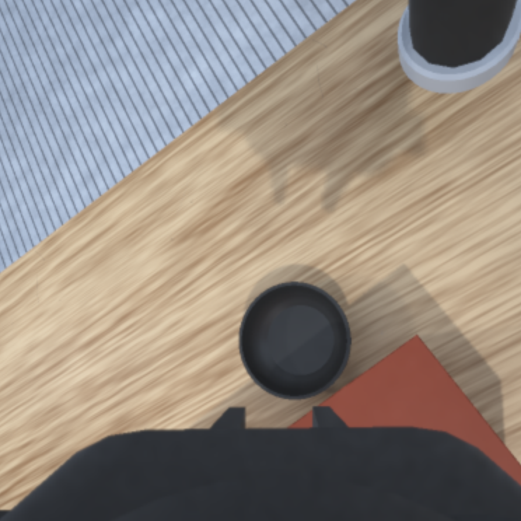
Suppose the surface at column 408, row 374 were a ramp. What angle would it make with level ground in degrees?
Approx. 0°

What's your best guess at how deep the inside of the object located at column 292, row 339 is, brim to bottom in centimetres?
Approx. 2.1 cm

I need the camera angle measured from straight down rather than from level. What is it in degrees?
Approx. 24°

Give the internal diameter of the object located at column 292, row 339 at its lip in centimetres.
Approx. 8.5 cm

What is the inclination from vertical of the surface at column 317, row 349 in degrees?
Approx. 90°

